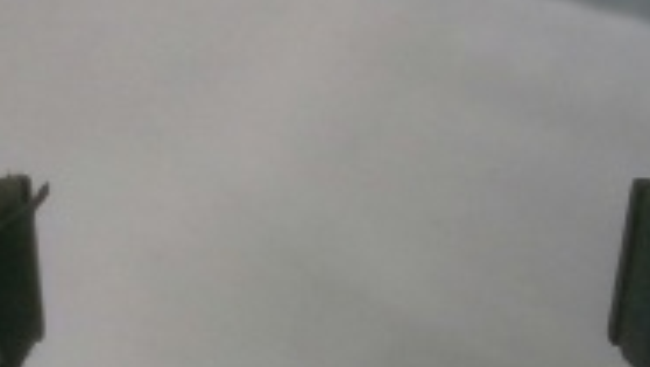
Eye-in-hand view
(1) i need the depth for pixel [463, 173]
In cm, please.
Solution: Roughly 17.7 cm.
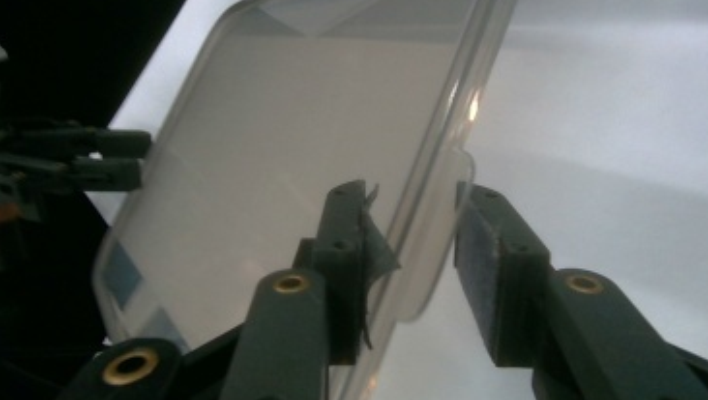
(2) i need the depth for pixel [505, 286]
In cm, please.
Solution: Roughly 7.2 cm.
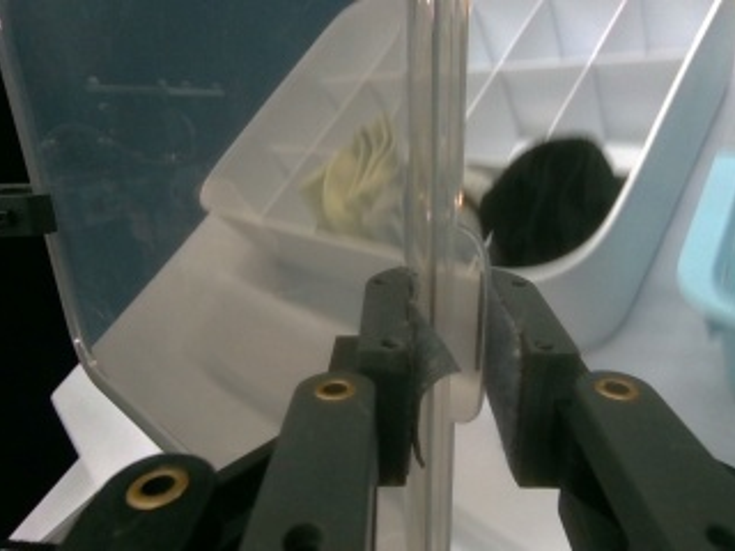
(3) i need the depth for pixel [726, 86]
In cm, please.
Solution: Roughly 26.4 cm.
